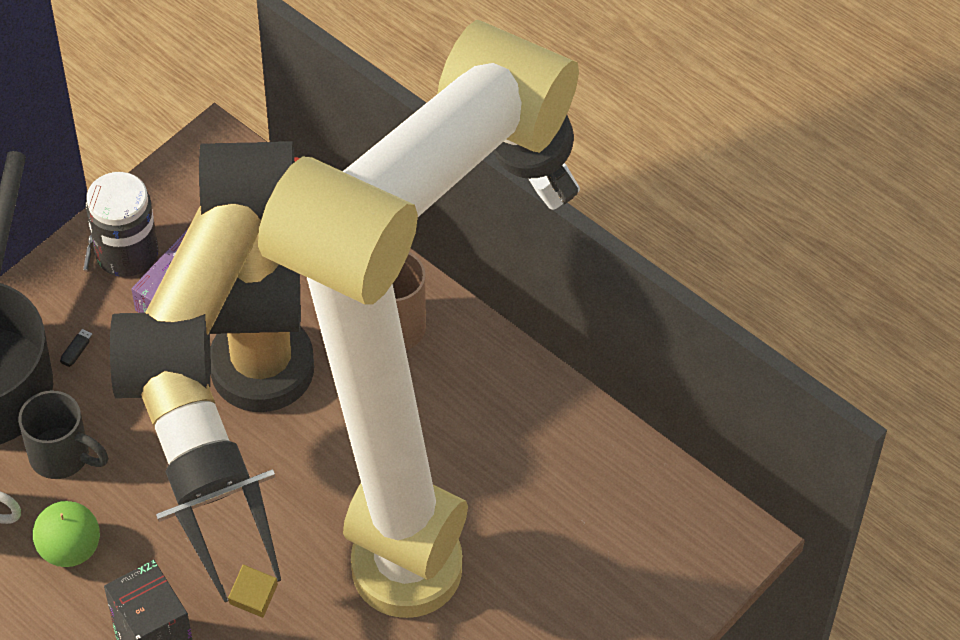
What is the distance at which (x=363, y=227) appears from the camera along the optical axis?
80.98 inches

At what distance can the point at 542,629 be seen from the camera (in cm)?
274.2

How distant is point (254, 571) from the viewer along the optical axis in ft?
8.586

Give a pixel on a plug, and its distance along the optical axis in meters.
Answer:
[75,348], 2.926 meters

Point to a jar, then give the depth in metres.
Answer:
[122, 224], 2.909 metres

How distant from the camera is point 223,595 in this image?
2624 millimetres

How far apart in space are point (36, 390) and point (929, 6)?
2.169 m

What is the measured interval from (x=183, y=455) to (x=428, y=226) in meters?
0.649

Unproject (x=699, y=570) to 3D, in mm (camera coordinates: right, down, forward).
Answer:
(242, 276, 2785)

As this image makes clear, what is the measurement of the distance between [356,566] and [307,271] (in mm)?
720

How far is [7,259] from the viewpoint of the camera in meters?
3.606

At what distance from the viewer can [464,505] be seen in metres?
2.680

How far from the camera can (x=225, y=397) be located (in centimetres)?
289.0

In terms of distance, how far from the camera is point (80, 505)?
275.8cm

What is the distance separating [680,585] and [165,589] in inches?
22.38

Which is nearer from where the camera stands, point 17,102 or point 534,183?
point 534,183

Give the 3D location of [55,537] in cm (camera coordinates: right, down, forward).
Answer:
(-45.9, 23.5, 272.8)

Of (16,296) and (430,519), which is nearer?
(430,519)
